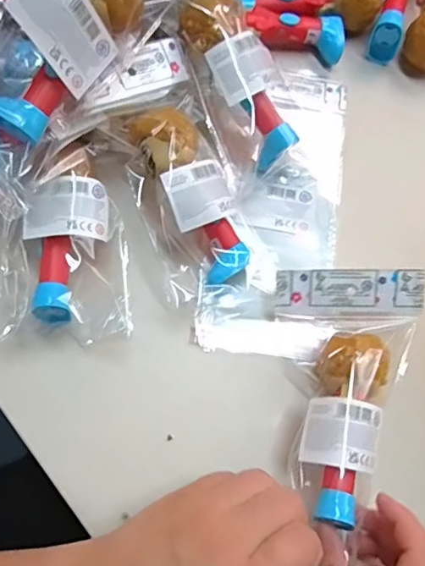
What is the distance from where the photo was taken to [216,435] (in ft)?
1.089

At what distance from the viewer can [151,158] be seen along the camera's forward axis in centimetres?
33.7

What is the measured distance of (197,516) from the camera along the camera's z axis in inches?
9.40

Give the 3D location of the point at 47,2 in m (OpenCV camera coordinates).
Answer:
(-0.087, -0.148, 0.273)

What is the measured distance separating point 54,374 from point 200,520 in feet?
0.493

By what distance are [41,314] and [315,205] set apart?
0.720 ft

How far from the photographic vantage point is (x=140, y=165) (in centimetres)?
33.8

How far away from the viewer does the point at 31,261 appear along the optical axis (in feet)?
1.053

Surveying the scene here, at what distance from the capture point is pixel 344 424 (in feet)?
0.966

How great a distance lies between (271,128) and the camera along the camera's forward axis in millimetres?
371

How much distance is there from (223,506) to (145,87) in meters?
0.274

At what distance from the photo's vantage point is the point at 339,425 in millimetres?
295

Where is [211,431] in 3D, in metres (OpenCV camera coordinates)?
(-0.001, 0.101, 0.333)

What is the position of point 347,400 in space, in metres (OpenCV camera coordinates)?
(0.082, 0.072, 0.301)

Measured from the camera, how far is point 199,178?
33.1cm

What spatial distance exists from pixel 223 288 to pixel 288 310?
48 mm

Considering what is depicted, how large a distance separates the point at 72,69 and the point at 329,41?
0.761 ft

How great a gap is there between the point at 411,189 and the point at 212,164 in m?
0.203
